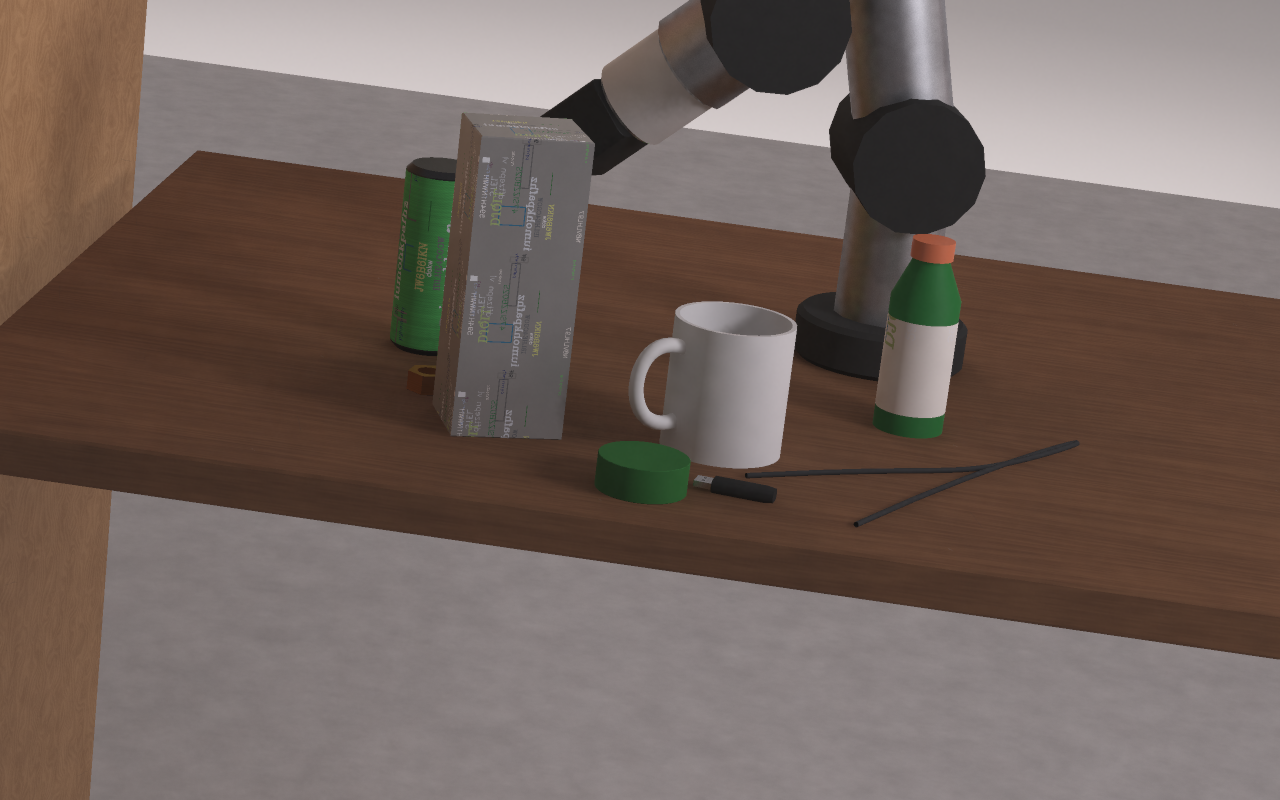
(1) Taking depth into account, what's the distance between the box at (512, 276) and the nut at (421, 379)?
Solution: 14 centimetres
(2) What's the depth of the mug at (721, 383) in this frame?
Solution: 217 centimetres
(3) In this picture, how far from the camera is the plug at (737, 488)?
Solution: 212 centimetres
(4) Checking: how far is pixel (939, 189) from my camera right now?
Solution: 239 centimetres
